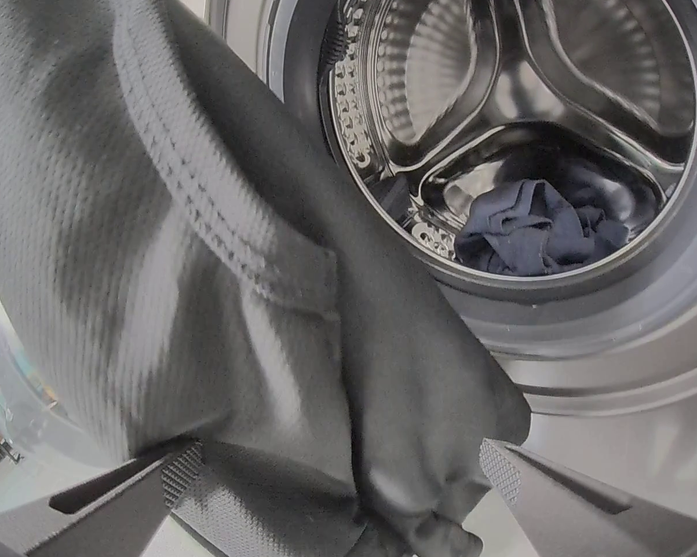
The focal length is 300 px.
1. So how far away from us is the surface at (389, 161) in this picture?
525 millimeters
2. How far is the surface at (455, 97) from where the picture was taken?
386 millimeters
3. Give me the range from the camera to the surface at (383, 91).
448 millimeters
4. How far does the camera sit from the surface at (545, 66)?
285 millimeters
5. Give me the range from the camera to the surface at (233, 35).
204 millimeters
